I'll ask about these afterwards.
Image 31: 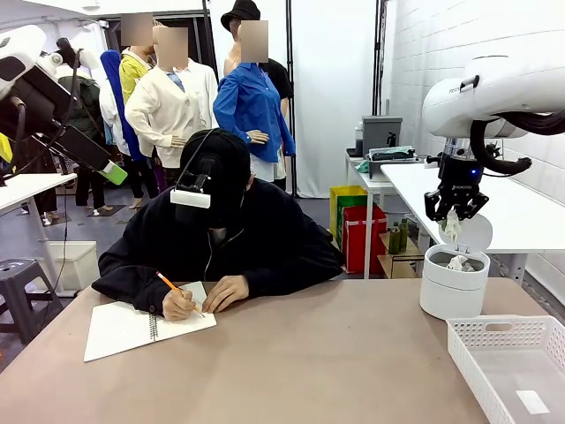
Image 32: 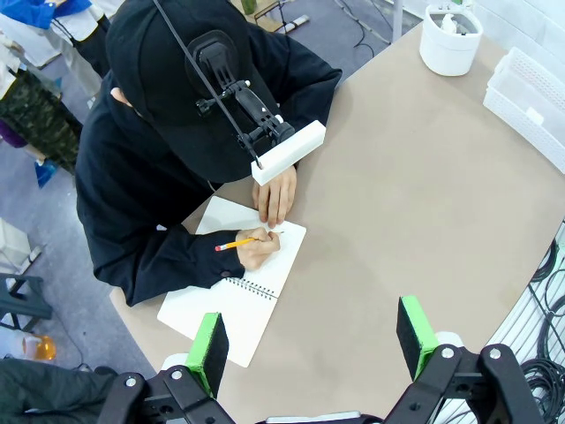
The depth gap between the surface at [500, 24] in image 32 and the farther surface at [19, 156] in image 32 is 97 centimeters.
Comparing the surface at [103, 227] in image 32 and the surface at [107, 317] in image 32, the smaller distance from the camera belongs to the surface at [103, 227] in image 32.
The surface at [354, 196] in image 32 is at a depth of 61 centimeters.
